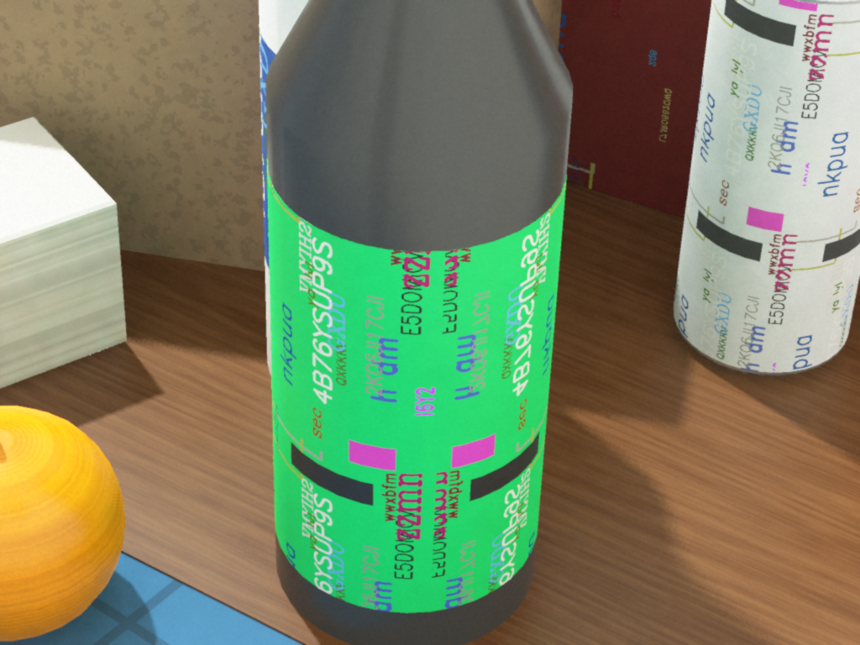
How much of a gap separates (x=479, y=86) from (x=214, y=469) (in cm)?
18.6

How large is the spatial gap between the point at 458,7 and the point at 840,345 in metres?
0.235

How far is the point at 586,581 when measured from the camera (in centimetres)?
57.7

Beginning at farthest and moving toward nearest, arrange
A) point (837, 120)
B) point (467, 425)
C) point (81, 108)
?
point (81, 108) > point (837, 120) > point (467, 425)

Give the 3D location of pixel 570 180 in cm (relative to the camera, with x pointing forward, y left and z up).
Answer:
(71.9, -4.7, 4.7)

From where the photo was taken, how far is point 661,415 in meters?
0.630

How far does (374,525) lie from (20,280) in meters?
0.146

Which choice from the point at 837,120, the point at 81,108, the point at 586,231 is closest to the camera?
the point at 837,120

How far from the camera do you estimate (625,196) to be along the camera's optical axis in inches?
28.03

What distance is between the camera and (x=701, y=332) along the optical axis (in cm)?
64.2

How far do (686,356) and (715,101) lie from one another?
0.089 m

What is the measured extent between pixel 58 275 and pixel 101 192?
0.026m

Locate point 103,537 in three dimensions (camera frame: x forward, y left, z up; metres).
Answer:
(0.537, 0.081, -0.053)

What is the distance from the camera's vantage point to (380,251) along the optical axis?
47.6cm

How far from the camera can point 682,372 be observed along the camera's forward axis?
0.646 m

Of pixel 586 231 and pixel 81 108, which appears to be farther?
pixel 586 231

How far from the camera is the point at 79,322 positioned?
2.077ft

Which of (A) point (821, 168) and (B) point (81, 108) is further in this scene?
(B) point (81, 108)

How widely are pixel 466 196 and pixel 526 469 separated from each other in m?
0.095

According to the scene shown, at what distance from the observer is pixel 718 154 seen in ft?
1.985

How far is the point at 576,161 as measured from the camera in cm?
71.3

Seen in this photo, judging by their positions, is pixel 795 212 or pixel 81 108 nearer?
pixel 795 212

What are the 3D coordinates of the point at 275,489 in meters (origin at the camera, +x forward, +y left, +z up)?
(0.557, 0.040, -0.043)
